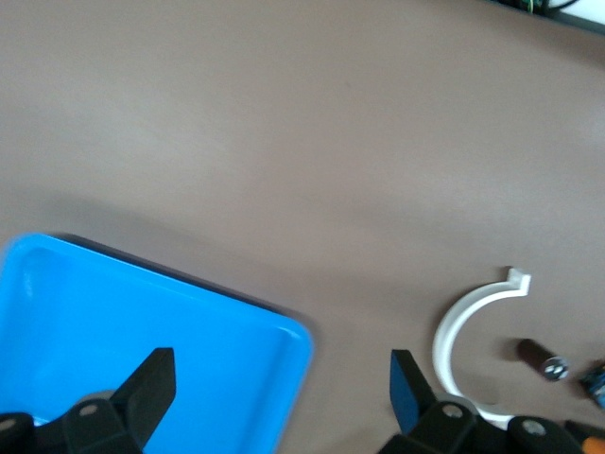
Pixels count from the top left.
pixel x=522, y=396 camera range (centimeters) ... 45
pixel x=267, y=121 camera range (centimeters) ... 39
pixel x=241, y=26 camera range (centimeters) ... 37
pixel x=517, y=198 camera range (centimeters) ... 41
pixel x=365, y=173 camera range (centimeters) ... 40
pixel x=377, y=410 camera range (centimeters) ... 44
